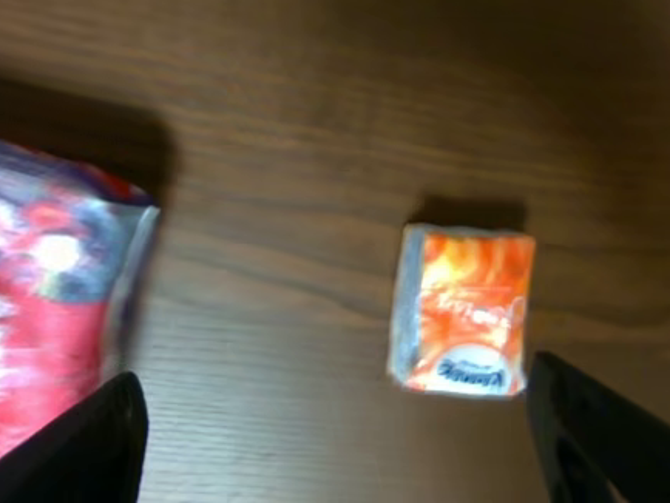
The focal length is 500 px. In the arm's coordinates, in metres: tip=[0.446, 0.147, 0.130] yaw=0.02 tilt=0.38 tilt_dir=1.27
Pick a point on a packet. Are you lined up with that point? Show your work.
Packet: pixel (465, 266)
Spot straight below the gripper: (285, 276)
Error right in the picture ≈ 0.074 m
Error up in the picture ≈ 0.009 m
Picture right, in the arm's axes = (cos(yaw), sin(yaw)) = (cos(0.02), sin(0.02)) = (1.000, 0.020)
Picture up, in the arm's axes = (-sin(yaw), cos(yaw)) = (-0.020, 1.000)
Move = error right × picture right + error up × picture up = 0.074 × (1.000, 0.020) + 0.009 × (-0.020, 1.000) = (0.074, 0.010) m
New position = tip + move = (0.446, 0.147) + (0.074, 0.010) = (0.520, 0.157) m
Distance to move = √(0.074² + 0.010²) = 0.075 m
Lined up (within 0.02 m)? 0.075 ≥ 0.02, so no
